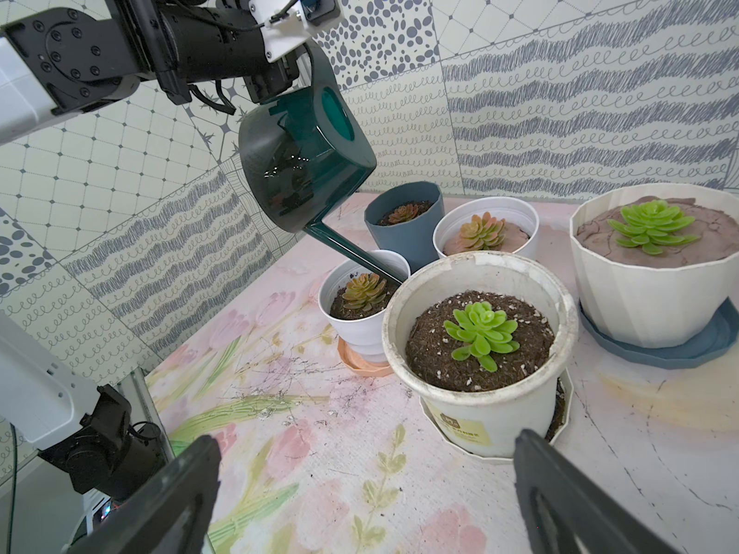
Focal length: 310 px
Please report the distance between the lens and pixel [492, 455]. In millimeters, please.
That's 315 mm.
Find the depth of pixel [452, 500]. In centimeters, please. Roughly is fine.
Estimated at 32 cm.
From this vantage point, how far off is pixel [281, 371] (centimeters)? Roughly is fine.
Its depth is about 53 cm.
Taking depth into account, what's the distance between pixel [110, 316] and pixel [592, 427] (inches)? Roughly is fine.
Around 33 in, point to point.
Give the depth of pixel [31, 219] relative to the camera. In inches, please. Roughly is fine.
About 21 in.
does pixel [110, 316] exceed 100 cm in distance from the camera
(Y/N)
N
